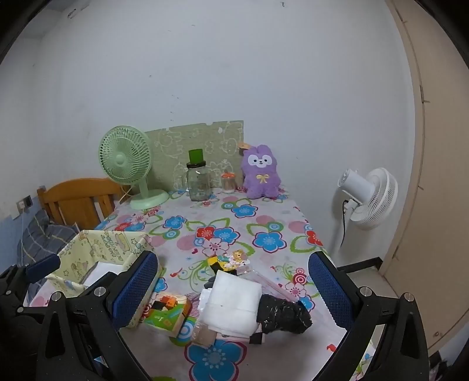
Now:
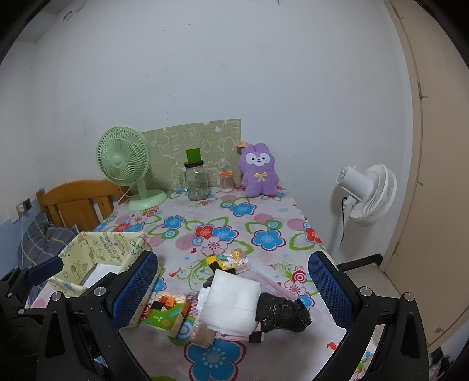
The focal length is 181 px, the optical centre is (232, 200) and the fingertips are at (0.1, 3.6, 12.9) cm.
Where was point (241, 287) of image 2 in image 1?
[243, 288]
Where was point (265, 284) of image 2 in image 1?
[267, 286]
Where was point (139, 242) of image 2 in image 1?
[140, 242]
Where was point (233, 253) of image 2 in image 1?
[234, 254]
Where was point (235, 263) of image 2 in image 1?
[237, 264]
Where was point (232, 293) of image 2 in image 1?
[234, 294]
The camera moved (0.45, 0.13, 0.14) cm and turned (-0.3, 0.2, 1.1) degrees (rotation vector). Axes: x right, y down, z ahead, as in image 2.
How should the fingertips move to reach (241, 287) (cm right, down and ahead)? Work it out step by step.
In image 1: (243, 288)
Lens distortion: small
With the camera's turn undone = (243, 288) rotated by (0.3, -0.2, -1.1) degrees = (244, 287)
Shift in x = 244 − 241 = 3 px, too small to triangulate
Estimated depth ≈ 23.7 cm
Right of the camera ≈ 1.2 cm
Down from the camera ≈ 12.3 cm
From the fingertips = (right, down, depth) − fingertips = (1.2, 12.3, 23.7) − (0.1, 3.6, 12.9) = (1.1, 8.7, 10.8) cm
Between the fingers? no
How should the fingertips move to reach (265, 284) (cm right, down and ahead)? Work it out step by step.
In image 1: (267, 286)
Lens distortion: small
With the camera's turn undone = (267, 286) rotated by (0.3, -0.2, -1.1) degrees = (268, 284)
Shift in x = 268 − 265 = 3 px, too small to triangulate
Estimated depth ≈ 28.0 cm
Right of the camera ≈ 5.6 cm
Down from the camera ≈ 14.1 cm
From the fingertips = (right, down, depth) − fingertips = (5.6, 14.1, 28.0) − (0.1, 3.6, 12.9) = (5.5, 10.5, 15.1) cm
Between the fingers? no
